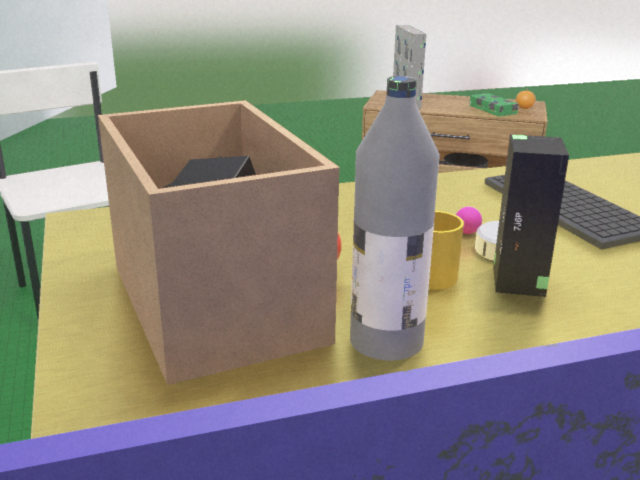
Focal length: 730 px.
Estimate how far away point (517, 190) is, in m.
0.911
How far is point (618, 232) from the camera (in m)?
1.116
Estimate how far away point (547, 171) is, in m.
0.895
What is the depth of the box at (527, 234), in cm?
95.5
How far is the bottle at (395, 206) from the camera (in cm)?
81.5
